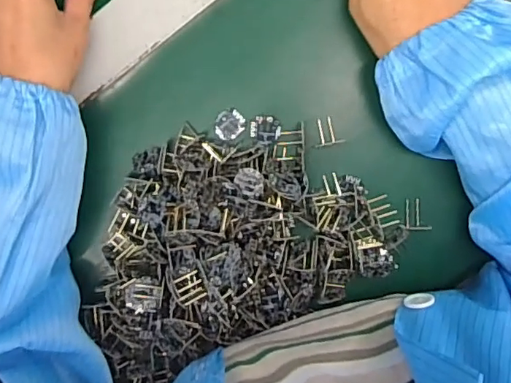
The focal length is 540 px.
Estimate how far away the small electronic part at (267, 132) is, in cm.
42.2
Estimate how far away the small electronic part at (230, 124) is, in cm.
42.3
